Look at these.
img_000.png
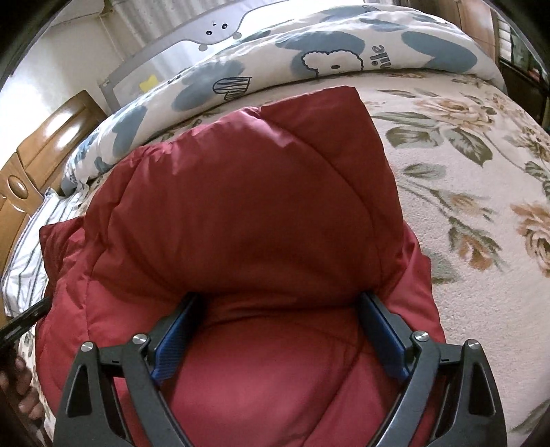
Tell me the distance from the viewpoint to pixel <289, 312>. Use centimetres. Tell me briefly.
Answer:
That's 11.0 centimeters.
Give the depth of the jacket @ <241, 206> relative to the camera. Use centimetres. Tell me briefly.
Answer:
Depth: 9.4 centimeters.
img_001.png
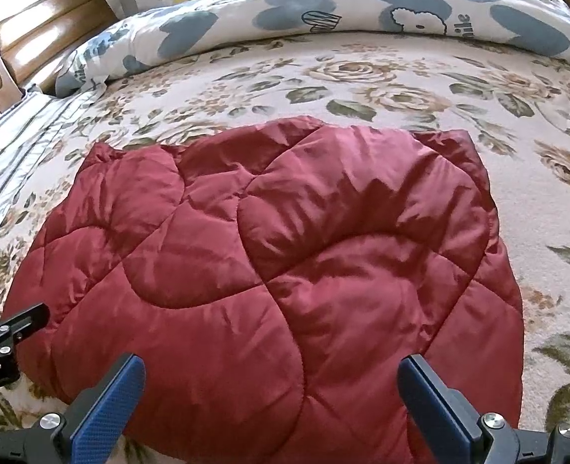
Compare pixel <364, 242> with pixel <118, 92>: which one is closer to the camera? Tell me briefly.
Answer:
Looks like pixel <364, 242>.
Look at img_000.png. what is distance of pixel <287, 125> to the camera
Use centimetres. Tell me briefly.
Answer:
Its depth is about 9.2 centimeters.
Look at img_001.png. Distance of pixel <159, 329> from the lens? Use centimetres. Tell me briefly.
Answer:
I'd estimate 17.2 centimeters.
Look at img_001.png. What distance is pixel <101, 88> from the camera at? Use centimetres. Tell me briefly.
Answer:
Roughly 88.2 centimeters from the viewpoint.
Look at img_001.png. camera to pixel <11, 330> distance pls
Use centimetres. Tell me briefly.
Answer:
Close to 12.7 centimeters.
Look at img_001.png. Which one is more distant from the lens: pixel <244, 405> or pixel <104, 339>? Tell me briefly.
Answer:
Looks like pixel <104, 339>.
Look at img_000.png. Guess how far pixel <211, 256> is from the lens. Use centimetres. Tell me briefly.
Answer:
Roughly 9.8 centimeters.
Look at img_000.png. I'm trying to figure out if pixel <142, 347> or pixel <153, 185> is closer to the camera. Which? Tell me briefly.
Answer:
Pixel <142, 347>, I think.
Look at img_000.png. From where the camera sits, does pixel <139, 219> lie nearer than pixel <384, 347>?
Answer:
nope
